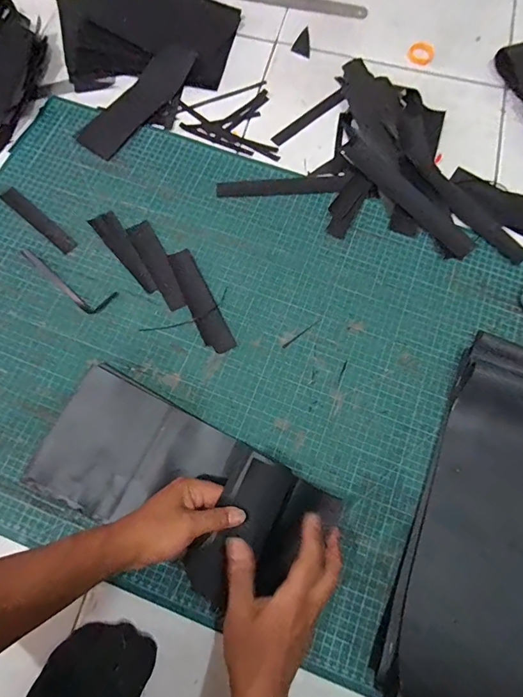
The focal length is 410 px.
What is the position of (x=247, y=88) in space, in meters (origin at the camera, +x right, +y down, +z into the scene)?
(-0.024, -0.437, 0.685)

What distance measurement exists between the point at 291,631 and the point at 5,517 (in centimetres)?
35.5

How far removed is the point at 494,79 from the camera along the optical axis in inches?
27.50

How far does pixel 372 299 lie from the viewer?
22.45 inches

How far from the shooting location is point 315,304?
1.855 feet

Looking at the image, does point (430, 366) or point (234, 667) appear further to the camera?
point (430, 366)

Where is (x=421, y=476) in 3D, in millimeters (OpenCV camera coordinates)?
(194, 156, 495)

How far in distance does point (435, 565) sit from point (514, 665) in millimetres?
113

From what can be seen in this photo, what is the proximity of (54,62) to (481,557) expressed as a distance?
967 millimetres

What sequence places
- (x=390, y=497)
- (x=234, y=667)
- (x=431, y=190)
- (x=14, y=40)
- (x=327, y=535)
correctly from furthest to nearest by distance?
(x=14, y=40), (x=431, y=190), (x=390, y=497), (x=327, y=535), (x=234, y=667)

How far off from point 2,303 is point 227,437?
1.191ft

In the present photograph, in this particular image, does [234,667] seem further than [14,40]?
No

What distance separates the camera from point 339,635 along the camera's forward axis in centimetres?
44.8

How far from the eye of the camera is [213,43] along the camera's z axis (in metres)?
0.705

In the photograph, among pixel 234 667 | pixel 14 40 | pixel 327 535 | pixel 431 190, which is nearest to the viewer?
pixel 234 667

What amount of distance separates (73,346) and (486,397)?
1.751 ft

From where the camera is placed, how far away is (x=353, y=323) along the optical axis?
1.827 ft

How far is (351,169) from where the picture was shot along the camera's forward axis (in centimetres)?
63.4

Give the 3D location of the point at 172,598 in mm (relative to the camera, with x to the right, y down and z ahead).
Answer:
(-99, 278, 454)

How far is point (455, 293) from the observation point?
57.1cm

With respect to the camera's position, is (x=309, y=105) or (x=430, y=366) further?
(x=309, y=105)

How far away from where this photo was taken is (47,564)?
1.152 feet

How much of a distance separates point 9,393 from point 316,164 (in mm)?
547
